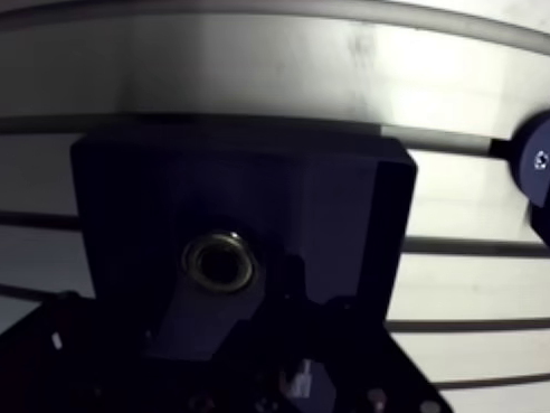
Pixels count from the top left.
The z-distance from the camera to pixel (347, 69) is 15.8 centimetres.
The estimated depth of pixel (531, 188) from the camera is 16.3 centimetres.
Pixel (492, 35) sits 15.2 centimetres from the camera.
